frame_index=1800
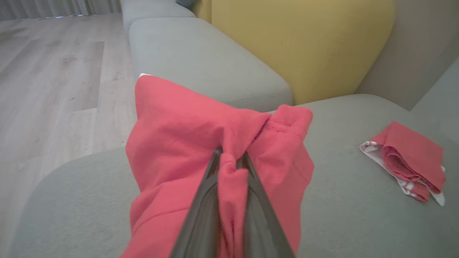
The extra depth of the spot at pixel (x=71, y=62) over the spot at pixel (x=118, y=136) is 19.5 inches.
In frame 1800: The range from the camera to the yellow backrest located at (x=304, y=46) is 25.9 inches.
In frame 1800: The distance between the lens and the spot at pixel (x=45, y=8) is 86.9 inches.
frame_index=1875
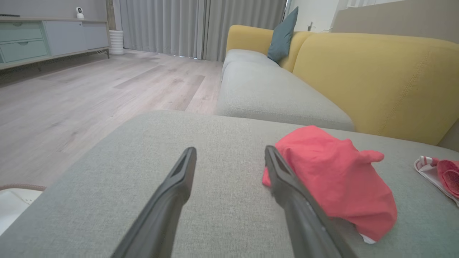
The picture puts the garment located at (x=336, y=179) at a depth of 7.7 inches.
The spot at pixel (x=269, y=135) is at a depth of 16.2 inches.
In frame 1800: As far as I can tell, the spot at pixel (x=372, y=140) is 15.8 inches from the camera.
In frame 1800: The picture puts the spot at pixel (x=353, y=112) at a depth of 21.2 inches.
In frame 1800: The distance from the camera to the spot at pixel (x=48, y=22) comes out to 83.1 inches.
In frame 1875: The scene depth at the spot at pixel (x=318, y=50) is 46.2 inches.
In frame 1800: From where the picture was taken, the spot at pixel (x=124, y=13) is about 57.1 inches away.
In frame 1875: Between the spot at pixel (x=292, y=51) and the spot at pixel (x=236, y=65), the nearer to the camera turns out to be the spot at pixel (x=236, y=65).
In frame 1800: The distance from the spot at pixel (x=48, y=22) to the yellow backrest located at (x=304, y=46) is 127.1 inches.
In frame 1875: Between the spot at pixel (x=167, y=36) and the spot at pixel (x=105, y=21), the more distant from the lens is the spot at pixel (x=167, y=36).
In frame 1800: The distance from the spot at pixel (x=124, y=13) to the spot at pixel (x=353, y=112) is 73.3 inches.
